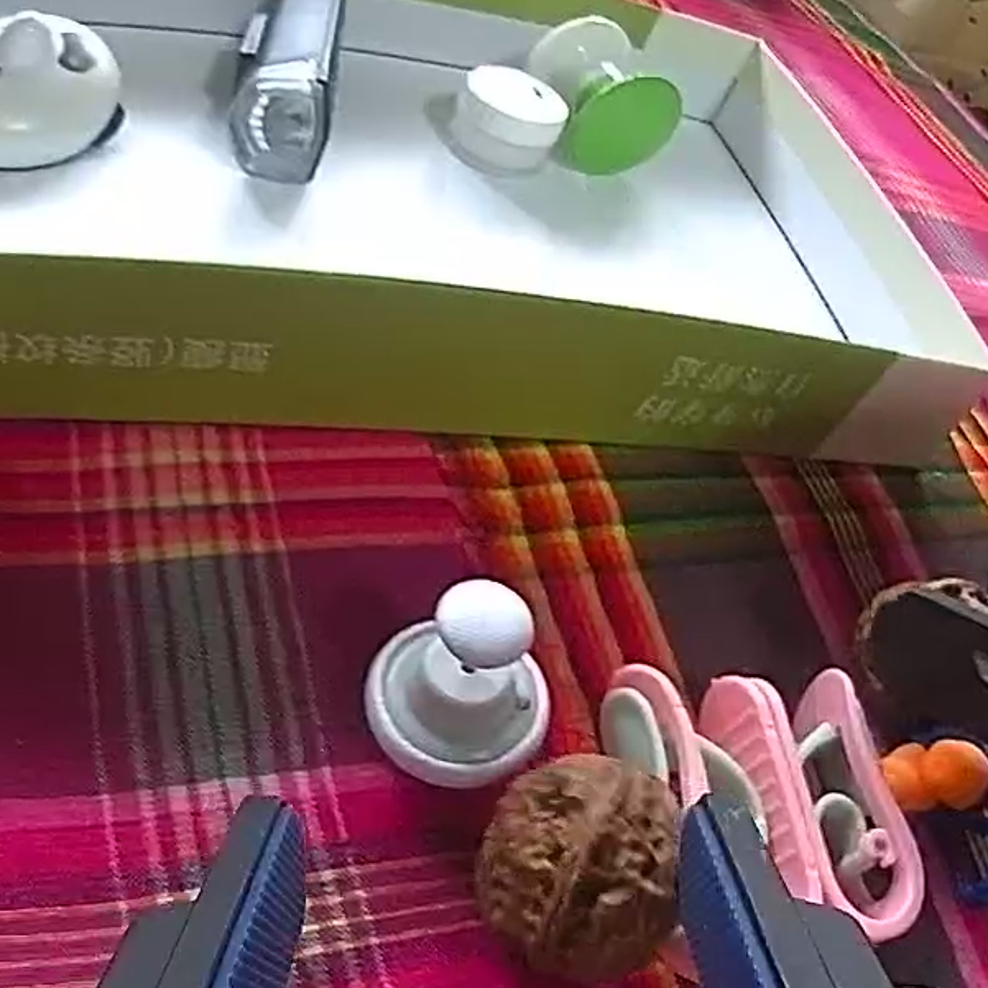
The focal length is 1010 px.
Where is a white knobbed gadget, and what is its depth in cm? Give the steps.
Pixel: (457, 704)
Opposite edges: (365, 707), (540, 668)
Size in pixels = √((540 − 365)² + (707 − 668)²) = 179 px
Physical size ≈ 2.5 cm
Depth = focal length × physical size / size in pixels = 1010 × 2.5 / 179 = 14.1 cm
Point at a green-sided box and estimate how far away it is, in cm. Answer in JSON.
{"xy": [740, 288], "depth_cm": 24.9}
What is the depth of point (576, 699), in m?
0.163
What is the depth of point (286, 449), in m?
0.172
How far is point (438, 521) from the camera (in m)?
0.174
